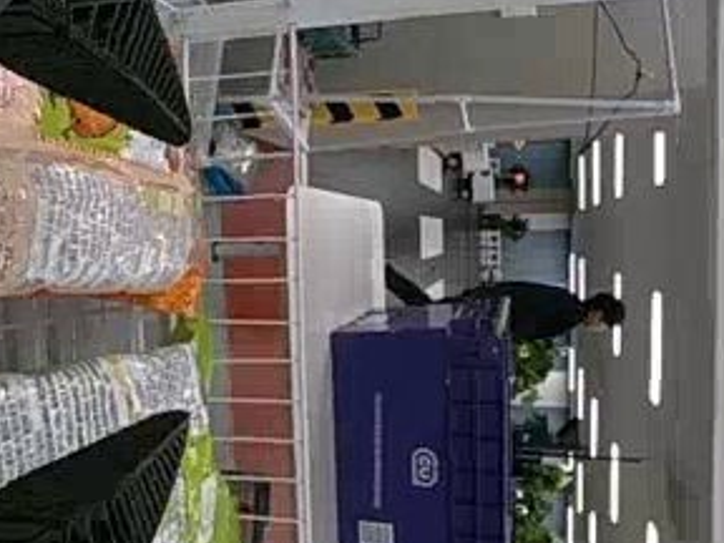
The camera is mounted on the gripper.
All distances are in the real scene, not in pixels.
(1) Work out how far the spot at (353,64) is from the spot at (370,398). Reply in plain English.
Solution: Between the spot at (353,64) and the spot at (370,398), the distance is 4.7 feet.
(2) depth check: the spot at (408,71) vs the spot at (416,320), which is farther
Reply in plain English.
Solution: Of the spot at (408,71) and the spot at (416,320), the more distant from the viewpoint is the spot at (408,71).
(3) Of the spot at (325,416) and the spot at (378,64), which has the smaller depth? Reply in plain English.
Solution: Of the spot at (325,416) and the spot at (378,64), the lower depth value goes to the spot at (325,416).
